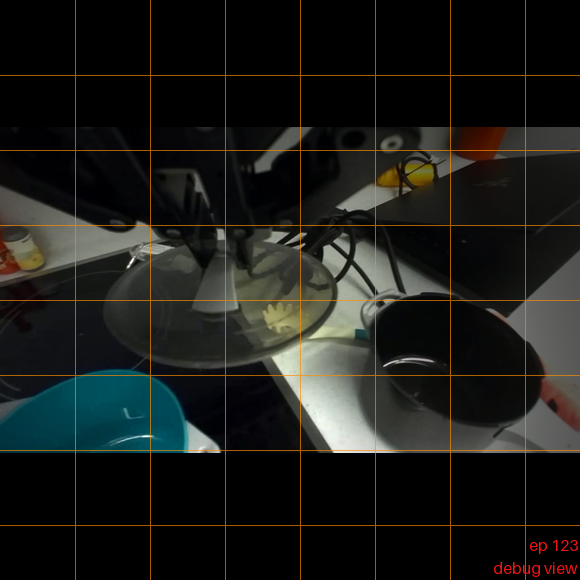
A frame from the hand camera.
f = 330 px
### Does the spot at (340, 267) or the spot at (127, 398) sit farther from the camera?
The spot at (340, 267).

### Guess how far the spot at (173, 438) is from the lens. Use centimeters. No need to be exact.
Approx. 25 centimetres.

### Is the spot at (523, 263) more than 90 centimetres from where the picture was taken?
No.

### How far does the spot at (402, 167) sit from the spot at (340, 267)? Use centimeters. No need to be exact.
Approx. 27 centimetres.

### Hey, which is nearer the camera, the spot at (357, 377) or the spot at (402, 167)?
The spot at (357, 377).

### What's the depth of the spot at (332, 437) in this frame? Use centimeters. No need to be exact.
Approx. 27 centimetres.

